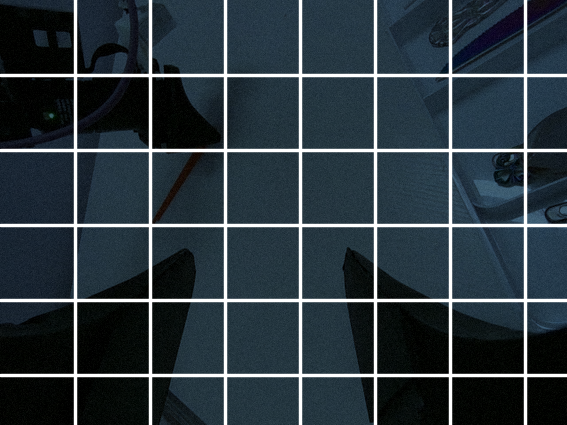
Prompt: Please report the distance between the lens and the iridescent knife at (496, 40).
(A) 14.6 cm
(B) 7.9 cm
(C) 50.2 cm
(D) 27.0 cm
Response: (D) 27.0 cm

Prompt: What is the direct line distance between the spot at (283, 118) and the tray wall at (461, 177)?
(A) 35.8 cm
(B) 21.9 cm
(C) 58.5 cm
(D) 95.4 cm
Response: (B) 21.9 cm

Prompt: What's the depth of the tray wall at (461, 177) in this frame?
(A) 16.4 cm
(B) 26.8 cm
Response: (B) 26.8 cm

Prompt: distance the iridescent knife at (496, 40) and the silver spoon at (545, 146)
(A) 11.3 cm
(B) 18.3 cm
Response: (A) 11.3 cm

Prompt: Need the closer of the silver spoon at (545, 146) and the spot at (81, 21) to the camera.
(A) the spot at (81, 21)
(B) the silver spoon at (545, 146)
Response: (B) the silver spoon at (545, 146)

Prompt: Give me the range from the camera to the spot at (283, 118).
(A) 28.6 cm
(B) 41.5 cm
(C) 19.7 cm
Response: (B) 41.5 cm

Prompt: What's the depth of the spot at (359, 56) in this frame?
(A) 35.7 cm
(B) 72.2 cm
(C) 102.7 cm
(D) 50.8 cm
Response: (A) 35.7 cm

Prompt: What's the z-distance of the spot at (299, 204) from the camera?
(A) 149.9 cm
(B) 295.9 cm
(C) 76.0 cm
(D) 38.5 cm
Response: (D) 38.5 cm

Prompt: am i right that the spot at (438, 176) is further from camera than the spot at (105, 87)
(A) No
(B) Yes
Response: (A) No

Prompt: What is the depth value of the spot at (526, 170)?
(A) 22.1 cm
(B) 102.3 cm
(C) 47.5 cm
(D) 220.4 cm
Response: (A) 22.1 cm

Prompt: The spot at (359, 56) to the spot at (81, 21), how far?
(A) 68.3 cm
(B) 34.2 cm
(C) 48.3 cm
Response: (A) 68.3 cm

